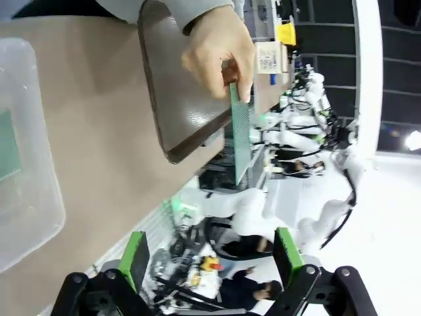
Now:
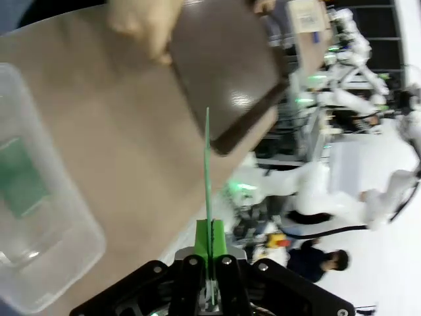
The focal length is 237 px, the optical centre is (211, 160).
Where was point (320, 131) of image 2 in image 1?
[263, 169]
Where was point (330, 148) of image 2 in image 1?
[271, 184]
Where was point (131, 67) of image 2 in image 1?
[109, 75]
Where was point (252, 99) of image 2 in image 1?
[206, 120]
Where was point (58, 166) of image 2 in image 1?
[43, 139]
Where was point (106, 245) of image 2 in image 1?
[61, 228]
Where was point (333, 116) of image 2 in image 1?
[276, 156]
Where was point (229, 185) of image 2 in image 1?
[172, 203]
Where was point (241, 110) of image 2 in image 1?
[195, 128]
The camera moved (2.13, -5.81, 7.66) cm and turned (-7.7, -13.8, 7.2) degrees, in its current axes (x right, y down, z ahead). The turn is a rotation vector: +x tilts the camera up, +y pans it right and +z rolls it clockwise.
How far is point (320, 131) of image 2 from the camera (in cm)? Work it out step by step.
Match in image 1: (263, 169)
Lens distortion: too large to triangulate
Estimated depth ≈ 235.6 cm
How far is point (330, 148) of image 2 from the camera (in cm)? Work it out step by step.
Match in image 1: (271, 184)
Lens distortion: too large to triangulate
Estimated depth ≈ 234.0 cm
